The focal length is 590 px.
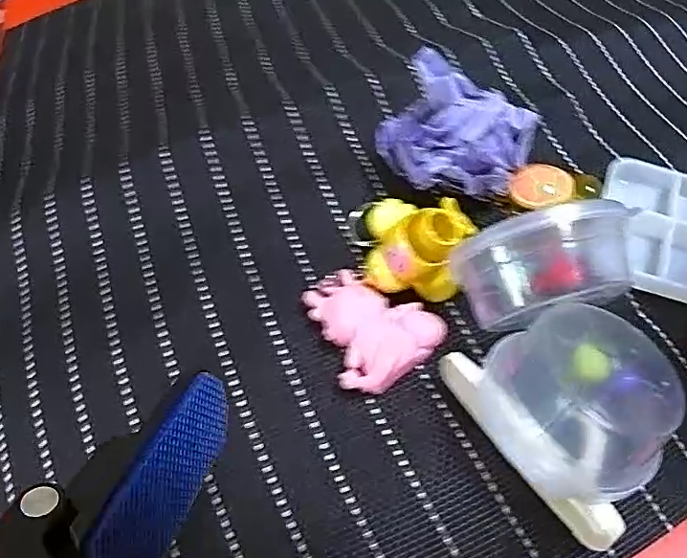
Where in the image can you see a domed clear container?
[587,407]

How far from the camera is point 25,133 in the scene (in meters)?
0.289

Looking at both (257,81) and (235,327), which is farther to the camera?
(257,81)

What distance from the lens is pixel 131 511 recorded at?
0.273ft

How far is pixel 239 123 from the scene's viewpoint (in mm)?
258

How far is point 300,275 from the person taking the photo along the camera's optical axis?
0.220 metres

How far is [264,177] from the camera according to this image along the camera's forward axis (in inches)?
9.66

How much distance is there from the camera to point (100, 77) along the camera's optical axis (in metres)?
0.307

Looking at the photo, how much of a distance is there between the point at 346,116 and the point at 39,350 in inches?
6.55

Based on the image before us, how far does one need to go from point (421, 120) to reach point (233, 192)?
0.277ft

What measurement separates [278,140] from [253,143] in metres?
0.012

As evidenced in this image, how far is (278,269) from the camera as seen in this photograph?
0.223 meters

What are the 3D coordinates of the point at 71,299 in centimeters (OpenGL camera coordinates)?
(-11.3, -1.1, -22.6)

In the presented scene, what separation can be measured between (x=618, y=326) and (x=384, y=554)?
0.319 ft

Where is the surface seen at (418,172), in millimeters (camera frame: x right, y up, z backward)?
(27, 39, -211)

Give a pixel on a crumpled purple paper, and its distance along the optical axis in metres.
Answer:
(457,132), 0.205 metres

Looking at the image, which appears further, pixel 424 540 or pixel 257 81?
pixel 257 81

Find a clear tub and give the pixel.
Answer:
(545, 267)

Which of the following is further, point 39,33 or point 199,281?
point 39,33

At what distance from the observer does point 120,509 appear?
0.263 feet
